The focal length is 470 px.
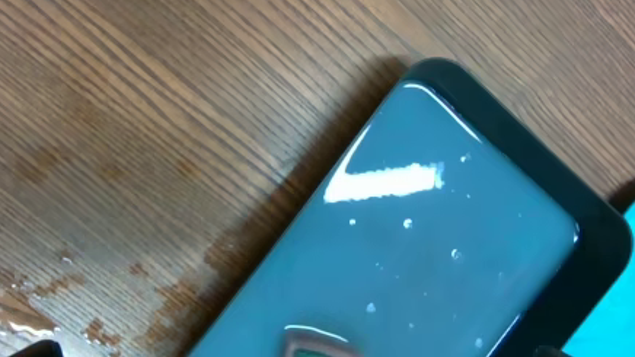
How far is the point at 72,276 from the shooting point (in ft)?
0.882

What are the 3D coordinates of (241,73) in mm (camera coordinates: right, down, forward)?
(-45, -61, 279)

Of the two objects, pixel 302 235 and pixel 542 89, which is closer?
pixel 302 235

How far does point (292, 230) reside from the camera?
0.289 m

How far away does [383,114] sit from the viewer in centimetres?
29.3

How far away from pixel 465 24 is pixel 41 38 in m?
0.250

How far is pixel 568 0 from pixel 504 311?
0.687 ft

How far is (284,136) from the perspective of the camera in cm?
28.8

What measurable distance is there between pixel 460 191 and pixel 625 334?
174 millimetres

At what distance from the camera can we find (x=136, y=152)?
0.271 meters

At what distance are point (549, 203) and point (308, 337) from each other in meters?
0.184

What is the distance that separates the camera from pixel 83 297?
0.271m

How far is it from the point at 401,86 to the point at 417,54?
0.088ft

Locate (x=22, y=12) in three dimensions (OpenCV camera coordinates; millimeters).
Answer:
(-161, -90, 253)

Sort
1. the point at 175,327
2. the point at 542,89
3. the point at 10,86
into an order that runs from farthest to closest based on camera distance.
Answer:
1. the point at 542,89
2. the point at 175,327
3. the point at 10,86

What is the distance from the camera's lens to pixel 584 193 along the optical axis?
0.297 meters

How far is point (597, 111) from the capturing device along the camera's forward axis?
0.330 meters

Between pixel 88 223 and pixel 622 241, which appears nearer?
pixel 88 223

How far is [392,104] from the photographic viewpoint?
293mm

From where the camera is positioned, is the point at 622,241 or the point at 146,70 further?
the point at 622,241

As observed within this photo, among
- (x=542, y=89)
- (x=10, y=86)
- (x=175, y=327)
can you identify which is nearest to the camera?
(x=10, y=86)

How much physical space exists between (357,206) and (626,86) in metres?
0.206

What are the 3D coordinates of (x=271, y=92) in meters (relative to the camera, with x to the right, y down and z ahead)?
(-0.028, -0.051, 0.284)
